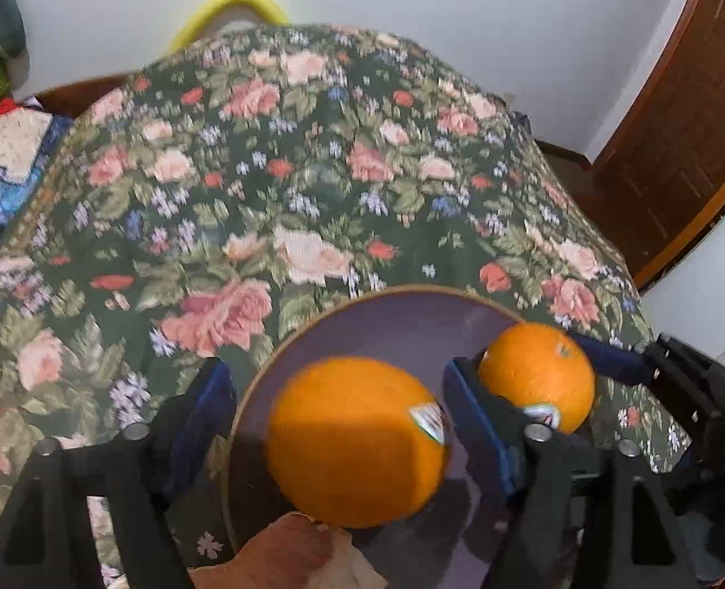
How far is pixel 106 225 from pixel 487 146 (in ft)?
1.32

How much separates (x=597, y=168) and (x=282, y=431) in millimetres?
2388

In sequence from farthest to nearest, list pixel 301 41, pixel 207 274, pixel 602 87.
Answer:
pixel 602 87, pixel 301 41, pixel 207 274

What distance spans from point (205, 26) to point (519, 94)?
1445mm

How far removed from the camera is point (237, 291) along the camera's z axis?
0.604ft

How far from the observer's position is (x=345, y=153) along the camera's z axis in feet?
1.01

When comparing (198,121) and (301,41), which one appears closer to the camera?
(198,121)

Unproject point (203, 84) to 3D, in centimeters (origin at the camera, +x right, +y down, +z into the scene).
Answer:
(-18.2, -24.3, 31.5)

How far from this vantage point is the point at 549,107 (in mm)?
1474

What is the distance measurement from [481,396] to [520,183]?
32.7cm

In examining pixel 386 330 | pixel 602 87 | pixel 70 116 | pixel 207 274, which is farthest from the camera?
pixel 602 87

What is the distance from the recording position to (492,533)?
134 millimetres

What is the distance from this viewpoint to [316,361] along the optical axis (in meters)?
0.15

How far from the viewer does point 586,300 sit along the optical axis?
24.2cm

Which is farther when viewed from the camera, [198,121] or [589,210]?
[589,210]

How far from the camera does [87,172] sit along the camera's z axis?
23.7cm

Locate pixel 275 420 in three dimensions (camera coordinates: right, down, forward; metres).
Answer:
(-0.028, 0.042, 0.106)

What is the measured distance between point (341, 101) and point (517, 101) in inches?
61.65

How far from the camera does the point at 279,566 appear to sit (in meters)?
0.09

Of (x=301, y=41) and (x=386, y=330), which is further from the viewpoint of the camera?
(x=301, y=41)

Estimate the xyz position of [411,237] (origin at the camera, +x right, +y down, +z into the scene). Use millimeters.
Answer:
(39, -45, 267)

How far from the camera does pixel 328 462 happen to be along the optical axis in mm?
95

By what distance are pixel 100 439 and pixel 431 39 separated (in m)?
1.51
